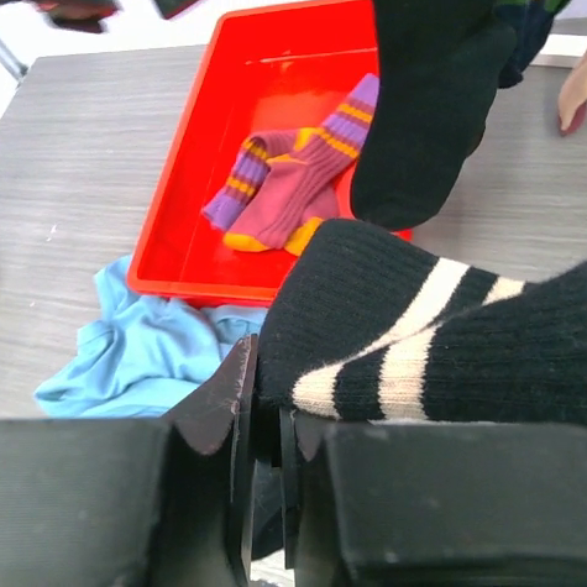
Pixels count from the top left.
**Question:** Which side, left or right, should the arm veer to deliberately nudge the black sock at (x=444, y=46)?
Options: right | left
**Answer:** right

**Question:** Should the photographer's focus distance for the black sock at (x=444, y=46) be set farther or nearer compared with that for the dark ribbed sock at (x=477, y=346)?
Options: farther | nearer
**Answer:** farther

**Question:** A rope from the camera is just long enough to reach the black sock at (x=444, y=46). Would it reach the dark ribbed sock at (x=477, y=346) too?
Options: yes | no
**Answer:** yes

